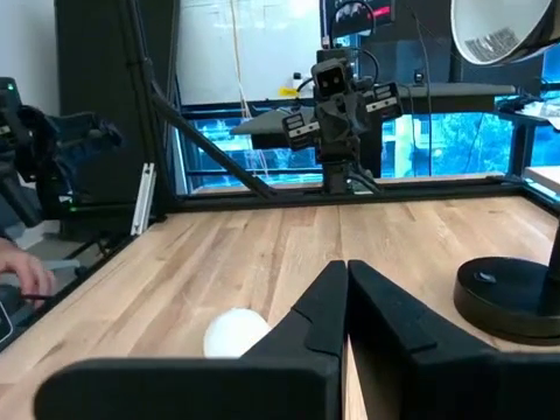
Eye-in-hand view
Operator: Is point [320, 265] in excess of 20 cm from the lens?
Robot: Yep
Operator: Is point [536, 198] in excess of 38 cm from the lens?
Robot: Yep
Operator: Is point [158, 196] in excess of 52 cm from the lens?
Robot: Yep
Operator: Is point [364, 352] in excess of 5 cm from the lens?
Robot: Yep
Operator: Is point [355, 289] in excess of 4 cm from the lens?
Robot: Yep
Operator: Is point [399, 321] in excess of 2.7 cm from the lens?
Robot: Yep
